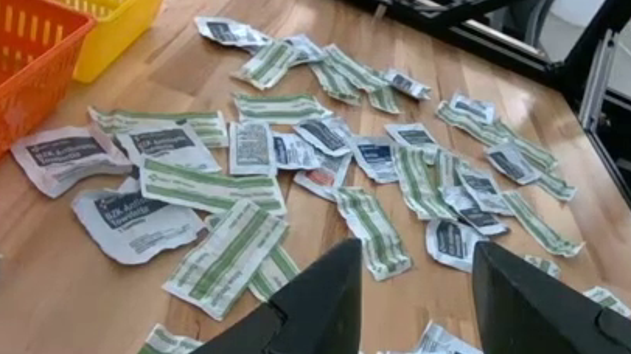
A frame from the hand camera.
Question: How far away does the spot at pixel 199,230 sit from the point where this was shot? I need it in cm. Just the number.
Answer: 30.0

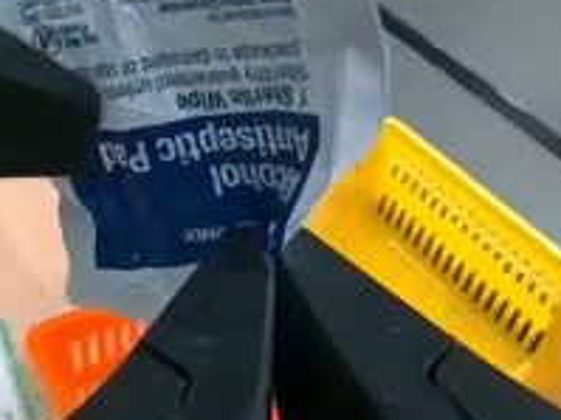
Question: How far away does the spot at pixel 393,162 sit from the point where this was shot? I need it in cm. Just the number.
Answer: 48.7

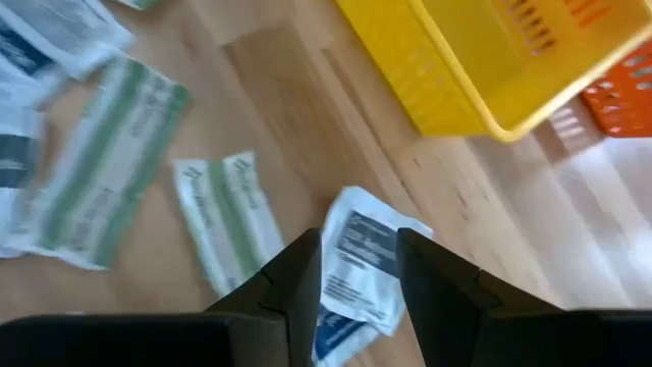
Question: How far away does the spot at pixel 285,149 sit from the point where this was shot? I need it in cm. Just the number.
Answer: 15.2

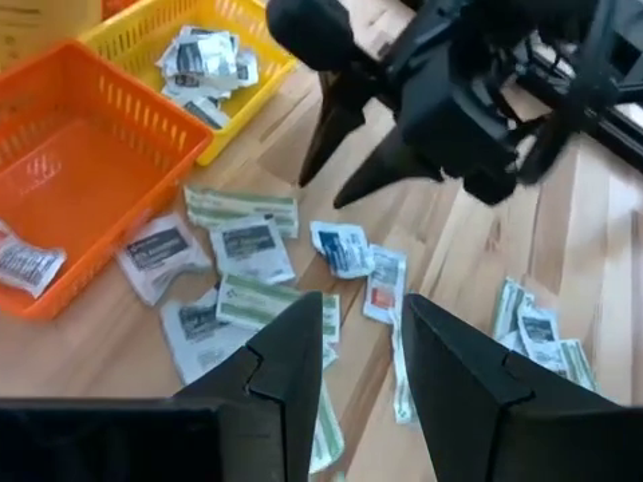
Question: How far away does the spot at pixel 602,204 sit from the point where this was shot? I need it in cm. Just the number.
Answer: 52.6

